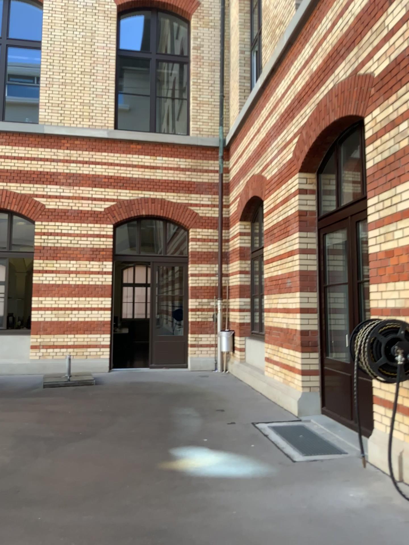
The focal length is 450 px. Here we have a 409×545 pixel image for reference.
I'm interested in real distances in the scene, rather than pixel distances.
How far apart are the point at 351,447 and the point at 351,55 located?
3858mm

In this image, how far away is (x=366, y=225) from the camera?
13.7 feet

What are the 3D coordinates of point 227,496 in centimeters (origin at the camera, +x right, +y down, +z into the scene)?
(16, 162, 325)

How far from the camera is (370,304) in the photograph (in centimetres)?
415

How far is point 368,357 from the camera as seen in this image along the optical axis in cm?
327

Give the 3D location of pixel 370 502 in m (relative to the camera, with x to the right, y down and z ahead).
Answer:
(1.13, 1.59, 3.10)

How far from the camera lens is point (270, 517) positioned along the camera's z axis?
2.93m

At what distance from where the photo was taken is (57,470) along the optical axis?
12.4 ft

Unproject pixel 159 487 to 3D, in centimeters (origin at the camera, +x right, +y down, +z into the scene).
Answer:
(-35, 164, 343)

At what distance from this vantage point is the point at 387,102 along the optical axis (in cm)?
384

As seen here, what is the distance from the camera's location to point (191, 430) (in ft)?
16.1

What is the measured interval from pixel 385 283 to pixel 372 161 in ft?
3.59

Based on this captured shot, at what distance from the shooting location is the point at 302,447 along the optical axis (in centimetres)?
430

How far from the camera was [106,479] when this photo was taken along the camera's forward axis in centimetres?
361
